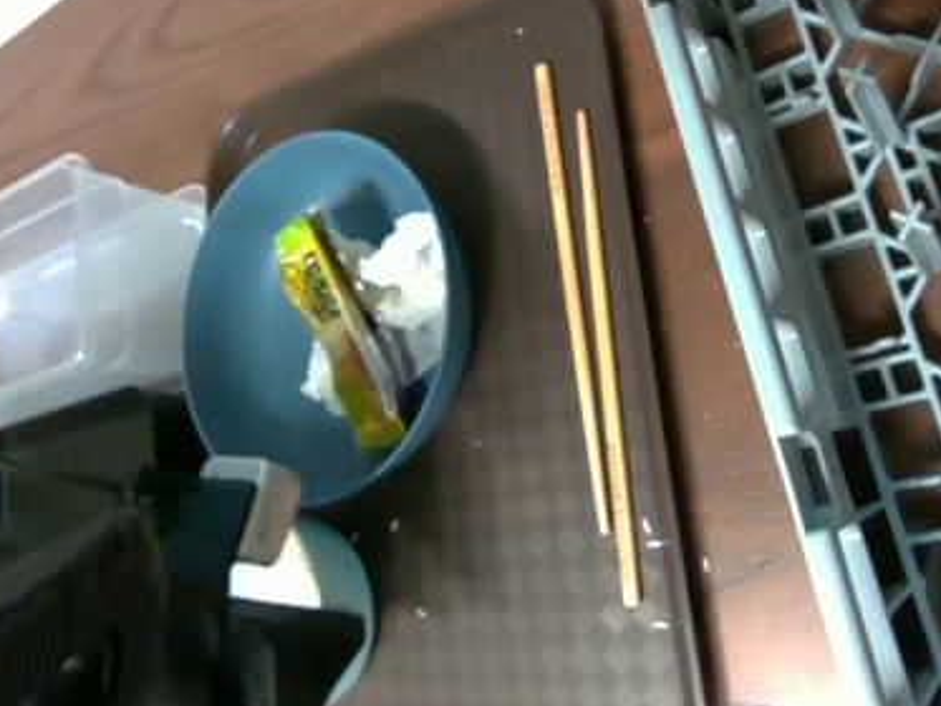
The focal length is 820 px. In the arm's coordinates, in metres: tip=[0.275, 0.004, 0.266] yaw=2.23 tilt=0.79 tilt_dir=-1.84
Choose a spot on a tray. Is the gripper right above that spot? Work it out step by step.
Tray: pixel (518, 649)
Where the gripper would land: (883, 469)
Gap right in the image ≈ -0.174 m
Gap up in the image ≈ -0.093 m
Image right, in the arm's axes = (cos(yaw), sin(yaw)) = (cos(2.23), sin(2.23)) = (-0.612, 0.790)
Image up, in the arm's axes = (-sin(yaw), cos(yaw)) = (-0.790, -0.612)
Move = gap right * image right + gap up * image up = -0.174 * (-0.612, 0.790) + (-0.093) * (-0.790, -0.612) = (0.180, -0.081) m
Goal = tip + move = (0.275, 0.004) + (0.180, -0.081) = (0.455, -0.077) m
Distance to move = sqrt(0.180^2 + (-0.081)^2) = 0.197 m
Lined up (within 0.02 m)? 0.197 >= 0.02, so no
